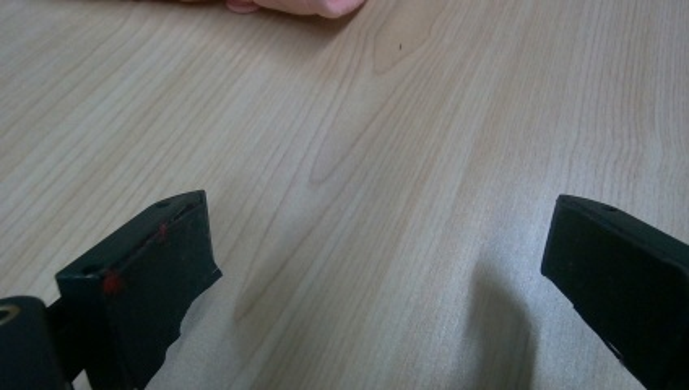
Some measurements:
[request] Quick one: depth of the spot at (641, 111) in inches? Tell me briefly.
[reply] Roughly 5.3 in from the viewpoint.
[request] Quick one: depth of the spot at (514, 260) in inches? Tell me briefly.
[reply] Roughly 4.3 in from the viewpoint.
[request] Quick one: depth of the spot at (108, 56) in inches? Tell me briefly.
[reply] Roughly 6.4 in from the viewpoint.
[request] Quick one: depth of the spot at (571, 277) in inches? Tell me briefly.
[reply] Roughly 3.2 in from the viewpoint.
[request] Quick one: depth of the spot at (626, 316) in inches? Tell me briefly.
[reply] Roughly 2.6 in from the viewpoint.
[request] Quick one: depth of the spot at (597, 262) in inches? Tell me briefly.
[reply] Roughly 2.8 in from the viewpoint.
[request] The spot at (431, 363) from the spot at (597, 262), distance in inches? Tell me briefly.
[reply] ~2.0 in
